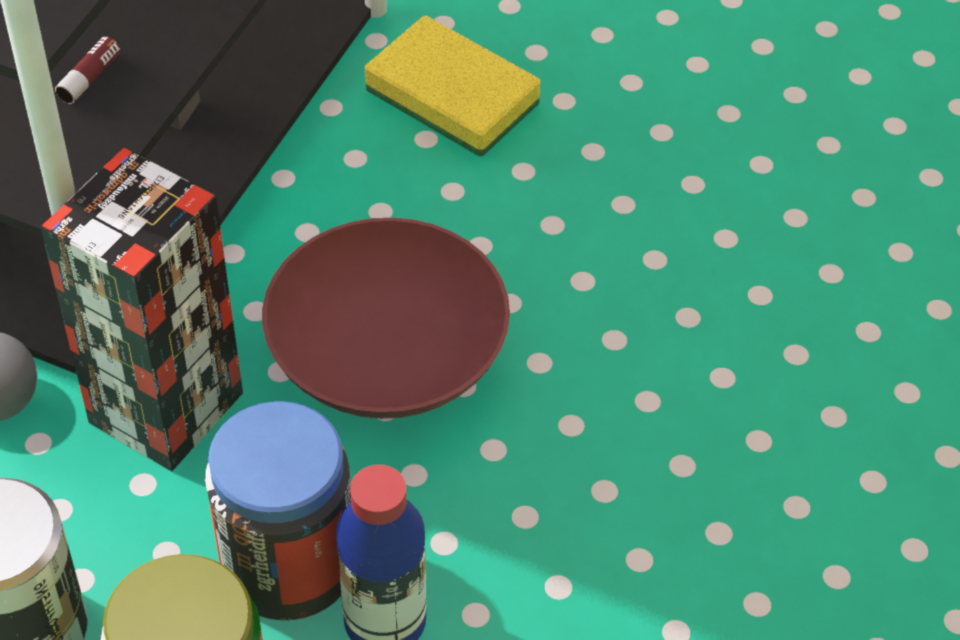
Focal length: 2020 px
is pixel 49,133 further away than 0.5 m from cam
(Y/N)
Y.
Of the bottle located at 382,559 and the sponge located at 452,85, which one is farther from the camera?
Of the sponge located at 452,85 and the bottle located at 382,559, the one with the larger depth is the sponge.
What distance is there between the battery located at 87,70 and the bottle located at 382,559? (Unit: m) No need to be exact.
The straight-line distance between the battery located at 87,70 and the bottle located at 382,559 is 0.4 m.
